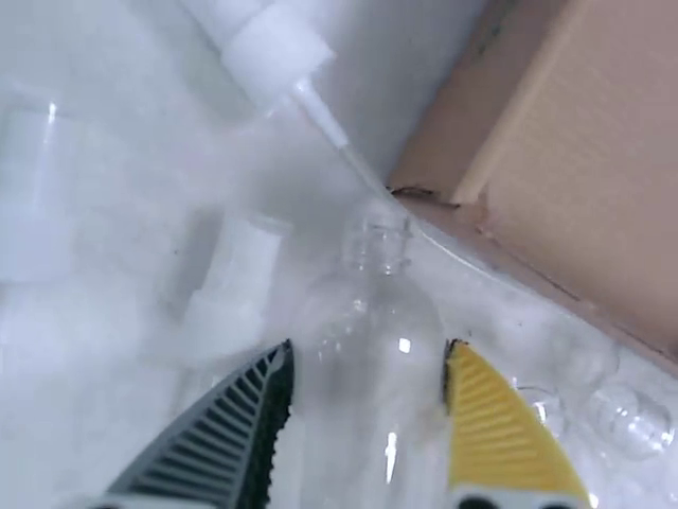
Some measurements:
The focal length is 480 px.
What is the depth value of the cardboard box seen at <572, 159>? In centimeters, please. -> ~14 centimeters
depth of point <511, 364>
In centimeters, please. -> ~15 centimeters
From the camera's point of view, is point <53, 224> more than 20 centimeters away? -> no
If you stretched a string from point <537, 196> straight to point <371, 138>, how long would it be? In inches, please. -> ~2 inches
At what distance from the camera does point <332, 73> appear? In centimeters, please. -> ~13 centimeters
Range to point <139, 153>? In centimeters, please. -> ~12 centimeters
